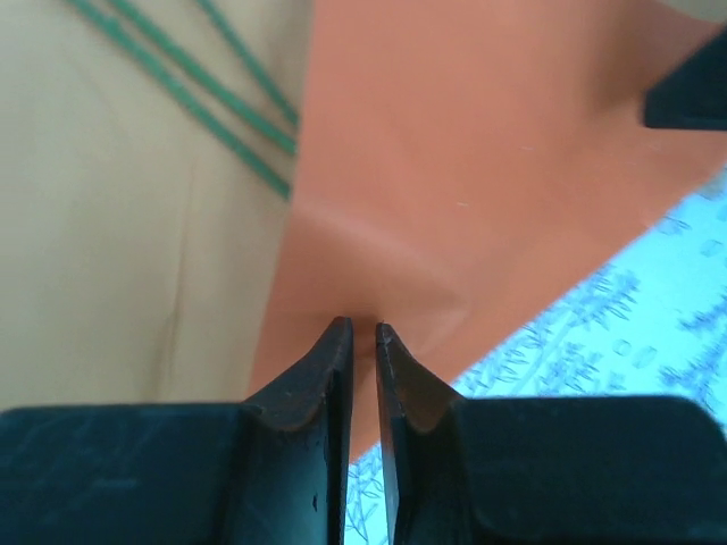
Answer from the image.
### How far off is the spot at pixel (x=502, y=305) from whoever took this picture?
I'd say 7.0 inches.

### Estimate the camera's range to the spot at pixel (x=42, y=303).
Somewhere near 6.4 inches.

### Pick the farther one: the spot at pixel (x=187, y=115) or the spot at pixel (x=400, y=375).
My answer is the spot at pixel (x=187, y=115).

